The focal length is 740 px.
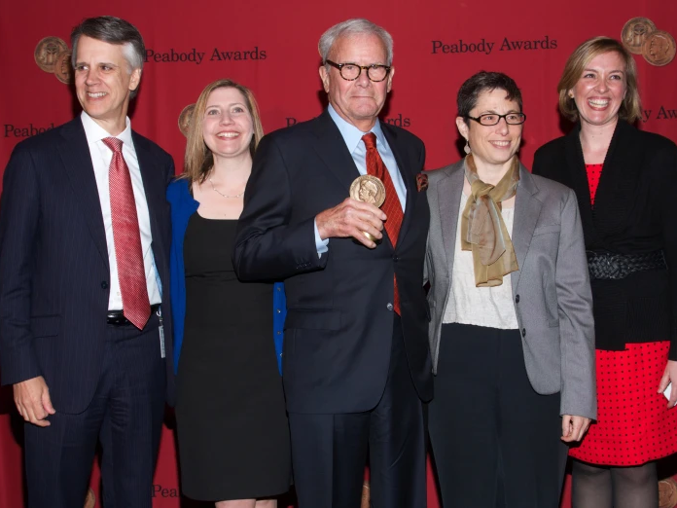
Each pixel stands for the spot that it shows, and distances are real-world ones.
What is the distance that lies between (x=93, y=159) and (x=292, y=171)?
2.54 feet

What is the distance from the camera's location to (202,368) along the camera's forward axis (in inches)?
116

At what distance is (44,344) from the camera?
2.61m

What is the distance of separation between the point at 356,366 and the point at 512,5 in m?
2.44

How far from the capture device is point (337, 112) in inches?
106

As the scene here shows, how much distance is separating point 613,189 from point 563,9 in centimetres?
144

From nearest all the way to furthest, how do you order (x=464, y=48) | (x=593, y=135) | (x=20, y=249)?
(x=20, y=249) < (x=593, y=135) < (x=464, y=48)

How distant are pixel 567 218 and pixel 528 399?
0.67 meters

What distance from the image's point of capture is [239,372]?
2933mm

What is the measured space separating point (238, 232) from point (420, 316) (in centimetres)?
71

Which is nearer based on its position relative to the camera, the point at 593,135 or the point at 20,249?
the point at 20,249

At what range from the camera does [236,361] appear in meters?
2.93

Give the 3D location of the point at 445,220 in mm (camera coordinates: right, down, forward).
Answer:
(399, -125, 2730)

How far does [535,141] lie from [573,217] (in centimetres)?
145

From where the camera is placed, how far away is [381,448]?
2593mm

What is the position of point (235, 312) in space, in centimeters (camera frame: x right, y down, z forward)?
(-40, 23, 291)

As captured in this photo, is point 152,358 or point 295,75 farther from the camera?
point 295,75

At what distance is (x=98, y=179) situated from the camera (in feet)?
8.92

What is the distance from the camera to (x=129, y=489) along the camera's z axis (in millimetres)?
2734

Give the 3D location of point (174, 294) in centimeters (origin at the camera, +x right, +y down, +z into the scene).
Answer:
(-65, 16, 296)

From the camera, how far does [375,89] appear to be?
264 centimetres

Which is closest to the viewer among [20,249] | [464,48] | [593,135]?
[20,249]

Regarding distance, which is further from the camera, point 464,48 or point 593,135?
point 464,48
